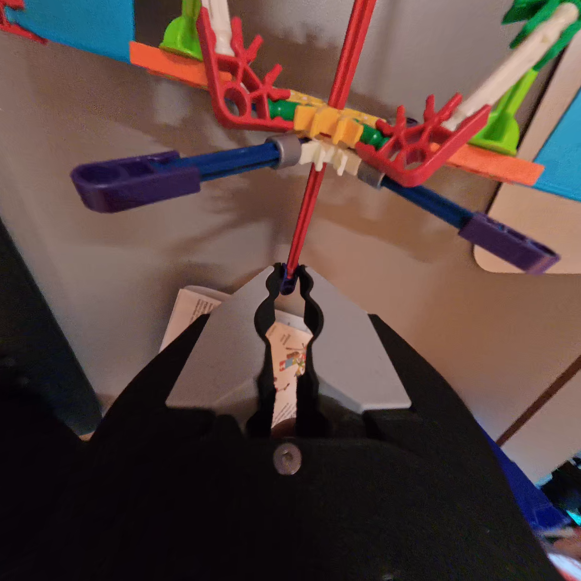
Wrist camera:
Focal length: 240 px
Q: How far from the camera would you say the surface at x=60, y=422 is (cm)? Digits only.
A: 21.9
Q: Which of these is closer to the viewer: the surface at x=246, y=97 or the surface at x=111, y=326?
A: surface at x=246, y=97
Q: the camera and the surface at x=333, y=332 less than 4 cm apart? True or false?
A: false
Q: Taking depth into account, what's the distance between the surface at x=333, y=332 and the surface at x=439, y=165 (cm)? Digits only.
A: 5.8
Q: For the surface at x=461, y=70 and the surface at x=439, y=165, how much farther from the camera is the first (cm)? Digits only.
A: 6.2
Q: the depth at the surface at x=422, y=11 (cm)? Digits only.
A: 11.5
